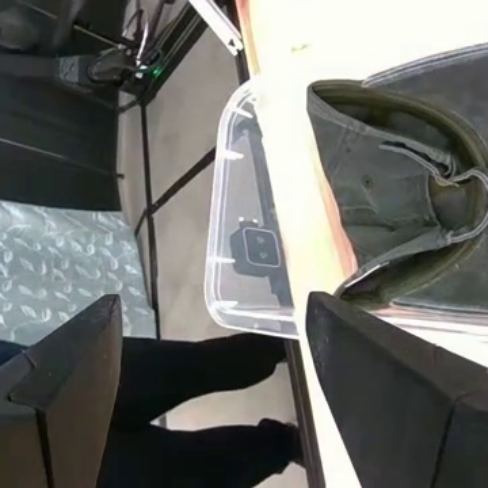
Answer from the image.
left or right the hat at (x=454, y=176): right
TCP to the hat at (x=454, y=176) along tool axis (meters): 0.181
